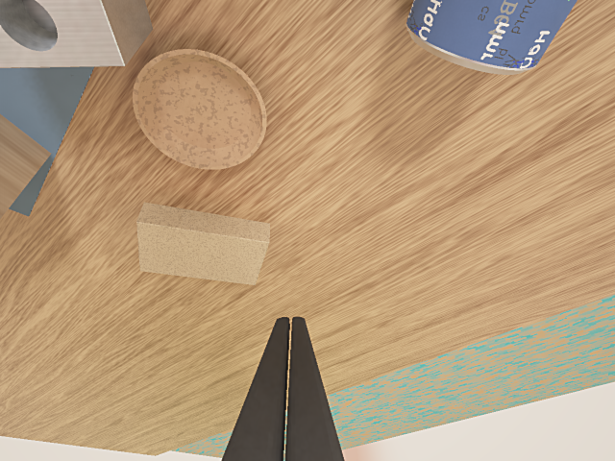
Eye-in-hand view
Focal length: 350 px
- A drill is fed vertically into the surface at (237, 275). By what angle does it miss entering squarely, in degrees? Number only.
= 0
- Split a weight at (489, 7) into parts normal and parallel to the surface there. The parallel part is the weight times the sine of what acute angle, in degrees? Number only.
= 26
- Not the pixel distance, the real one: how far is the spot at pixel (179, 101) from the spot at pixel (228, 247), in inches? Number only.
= 5.3
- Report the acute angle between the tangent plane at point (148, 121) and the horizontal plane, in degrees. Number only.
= 55
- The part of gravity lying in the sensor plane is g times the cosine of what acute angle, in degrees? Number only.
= 43
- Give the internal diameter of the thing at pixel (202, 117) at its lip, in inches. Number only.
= 3.3
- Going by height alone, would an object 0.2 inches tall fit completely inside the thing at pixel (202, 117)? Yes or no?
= Yes
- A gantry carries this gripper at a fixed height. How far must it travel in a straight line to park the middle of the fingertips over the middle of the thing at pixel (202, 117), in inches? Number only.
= 2.3
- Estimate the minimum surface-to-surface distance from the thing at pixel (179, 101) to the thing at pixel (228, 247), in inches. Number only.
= 2.4
